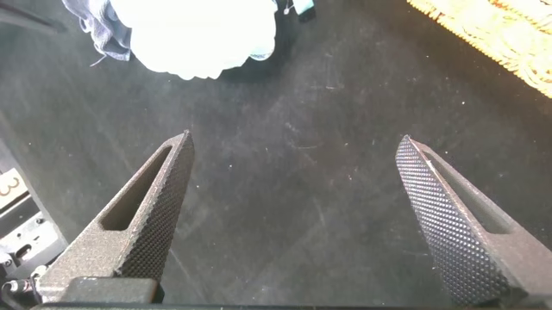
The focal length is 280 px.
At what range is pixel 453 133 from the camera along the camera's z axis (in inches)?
8.57

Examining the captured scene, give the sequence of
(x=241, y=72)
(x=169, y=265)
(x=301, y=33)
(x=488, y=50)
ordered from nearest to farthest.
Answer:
(x=488, y=50)
(x=301, y=33)
(x=241, y=72)
(x=169, y=265)

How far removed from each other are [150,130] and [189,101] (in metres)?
0.061

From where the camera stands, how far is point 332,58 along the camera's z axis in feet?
0.826

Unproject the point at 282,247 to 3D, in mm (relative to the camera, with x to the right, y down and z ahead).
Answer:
(8, 84, 263)

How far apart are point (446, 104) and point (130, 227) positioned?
0.234m

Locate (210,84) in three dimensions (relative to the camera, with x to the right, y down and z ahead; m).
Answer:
(-0.067, -0.077, 0.295)

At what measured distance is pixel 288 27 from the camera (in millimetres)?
267

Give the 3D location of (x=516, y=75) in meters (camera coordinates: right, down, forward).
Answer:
(0.179, -0.061, 0.204)

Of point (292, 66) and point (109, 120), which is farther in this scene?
point (109, 120)

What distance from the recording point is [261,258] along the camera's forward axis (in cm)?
27.0

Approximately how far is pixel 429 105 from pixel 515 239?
16.6cm

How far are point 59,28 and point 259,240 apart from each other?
1.291 ft

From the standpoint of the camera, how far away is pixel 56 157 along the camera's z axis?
374 millimetres

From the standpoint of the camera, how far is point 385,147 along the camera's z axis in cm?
23.5

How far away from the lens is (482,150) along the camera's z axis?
0.211 meters

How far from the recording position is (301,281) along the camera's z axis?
25.5 cm

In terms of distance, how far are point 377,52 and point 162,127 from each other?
234mm

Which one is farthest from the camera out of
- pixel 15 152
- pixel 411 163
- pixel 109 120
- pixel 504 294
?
pixel 15 152

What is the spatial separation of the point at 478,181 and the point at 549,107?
0.226 feet

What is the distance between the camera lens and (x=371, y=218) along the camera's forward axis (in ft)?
0.776

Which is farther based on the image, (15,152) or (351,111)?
(15,152)

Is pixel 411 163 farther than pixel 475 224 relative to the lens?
Yes
